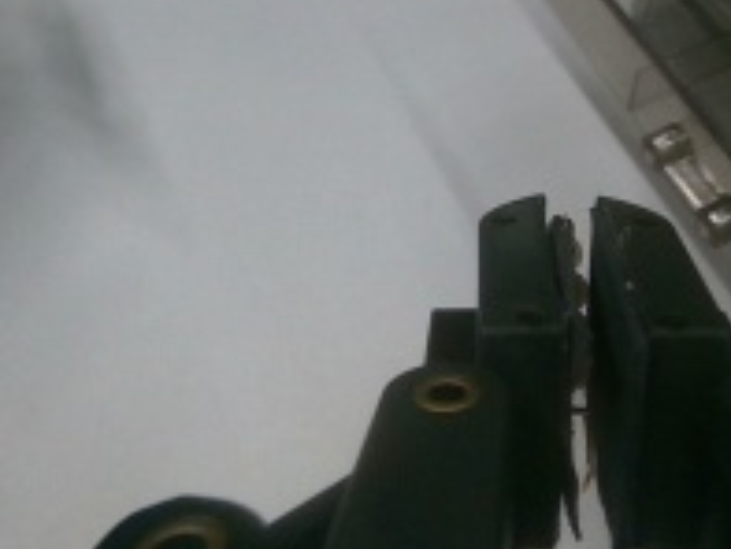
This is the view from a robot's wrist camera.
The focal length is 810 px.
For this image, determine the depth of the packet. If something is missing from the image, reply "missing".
missing

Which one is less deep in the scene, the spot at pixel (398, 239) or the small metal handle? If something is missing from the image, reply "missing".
The small metal handle is closer.

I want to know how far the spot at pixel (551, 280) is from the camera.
Somewhere near 86 mm.

